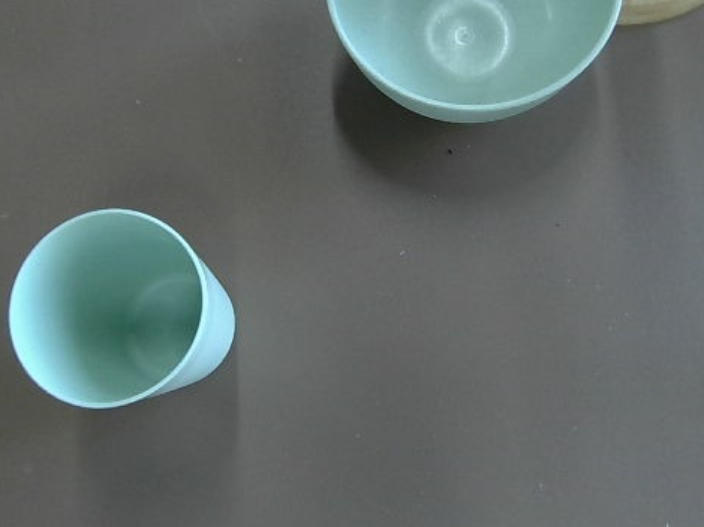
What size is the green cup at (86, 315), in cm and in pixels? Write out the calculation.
Actual size ~ 7.9 cm
Edges: (12, 340), (212, 273)
Size in pixels = sqrt((212 - 12)**2 + (340 - 273)**2) = 211 px
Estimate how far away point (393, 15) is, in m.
0.360
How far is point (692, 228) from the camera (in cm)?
34.0
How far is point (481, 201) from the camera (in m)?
0.349
